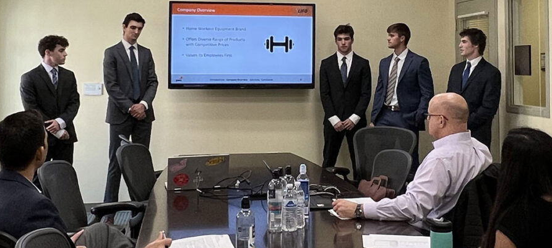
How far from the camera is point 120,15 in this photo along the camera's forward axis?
5315mm

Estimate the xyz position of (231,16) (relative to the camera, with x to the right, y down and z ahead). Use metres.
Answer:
(-0.44, -1.08, 5.28)

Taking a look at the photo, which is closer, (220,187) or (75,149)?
(220,187)

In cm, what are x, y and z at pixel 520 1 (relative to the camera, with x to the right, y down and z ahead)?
(219, -110, 480)

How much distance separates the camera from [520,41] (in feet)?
15.7

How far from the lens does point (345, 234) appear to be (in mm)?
2041

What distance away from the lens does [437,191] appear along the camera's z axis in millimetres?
2304

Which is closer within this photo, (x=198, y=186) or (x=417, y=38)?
(x=198, y=186)

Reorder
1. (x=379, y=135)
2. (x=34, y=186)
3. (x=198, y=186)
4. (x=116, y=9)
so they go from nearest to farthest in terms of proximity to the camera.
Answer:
(x=34, y=186) → (x=198, y=186) → (x=379, y=135) → (x=116, y=9)

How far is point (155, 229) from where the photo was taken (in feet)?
6.94

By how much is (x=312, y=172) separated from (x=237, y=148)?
236 cm

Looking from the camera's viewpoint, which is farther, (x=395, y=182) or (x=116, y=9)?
(x=116, y=9)

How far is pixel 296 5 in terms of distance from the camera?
5378 mm

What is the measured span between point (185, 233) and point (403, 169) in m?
1.58

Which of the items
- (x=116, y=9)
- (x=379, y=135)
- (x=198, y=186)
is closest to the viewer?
(x=198, y=186)

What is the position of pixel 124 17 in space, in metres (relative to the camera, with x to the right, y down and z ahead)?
(-1.53, -1.09, 5.32)

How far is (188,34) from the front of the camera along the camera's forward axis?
5.22 m

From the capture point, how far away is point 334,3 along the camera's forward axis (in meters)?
5.68

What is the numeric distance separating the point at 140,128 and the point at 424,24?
326cm

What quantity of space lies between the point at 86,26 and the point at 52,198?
325 centimetres

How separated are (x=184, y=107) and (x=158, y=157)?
0.59m

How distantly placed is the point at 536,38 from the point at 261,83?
2526 mm

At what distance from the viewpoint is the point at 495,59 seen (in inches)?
198
